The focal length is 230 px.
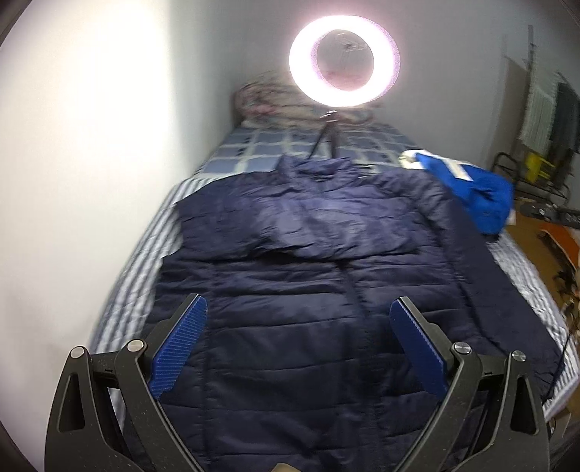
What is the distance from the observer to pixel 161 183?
527mm

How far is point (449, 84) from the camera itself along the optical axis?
1.185 meters

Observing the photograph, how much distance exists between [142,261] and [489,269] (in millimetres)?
624

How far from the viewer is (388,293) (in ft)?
0.995

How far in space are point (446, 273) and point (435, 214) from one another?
0.128 meters

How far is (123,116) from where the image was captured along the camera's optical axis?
13.09 inches

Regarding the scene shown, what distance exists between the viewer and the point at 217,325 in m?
0.269

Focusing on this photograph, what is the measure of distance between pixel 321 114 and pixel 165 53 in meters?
0.790

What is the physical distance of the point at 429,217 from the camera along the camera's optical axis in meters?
0.414

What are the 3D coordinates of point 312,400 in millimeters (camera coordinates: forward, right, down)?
(197, 23, 167)

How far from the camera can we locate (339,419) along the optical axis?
0.181 m

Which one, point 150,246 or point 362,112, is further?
point 362,112

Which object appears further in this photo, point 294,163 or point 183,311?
point 294,163

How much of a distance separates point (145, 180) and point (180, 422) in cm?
47.8

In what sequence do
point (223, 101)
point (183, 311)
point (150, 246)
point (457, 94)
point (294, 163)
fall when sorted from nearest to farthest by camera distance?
point (183, 311), point (150, 246), point (294, 163), point (223, 101), point (457, 94)

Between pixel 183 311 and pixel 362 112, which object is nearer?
pixel 183 311

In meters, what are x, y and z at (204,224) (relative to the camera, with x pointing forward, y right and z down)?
(0.431, -0.163, -0.023)

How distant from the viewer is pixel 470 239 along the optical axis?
1.121 feet

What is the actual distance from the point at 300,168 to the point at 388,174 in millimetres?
231

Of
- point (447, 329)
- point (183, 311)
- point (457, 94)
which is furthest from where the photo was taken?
point (457, 94)

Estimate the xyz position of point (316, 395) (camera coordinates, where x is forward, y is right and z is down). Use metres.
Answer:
(0.201, 0.026, 0.163)

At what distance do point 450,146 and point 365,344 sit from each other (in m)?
1.941

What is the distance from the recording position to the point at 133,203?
0.415 m
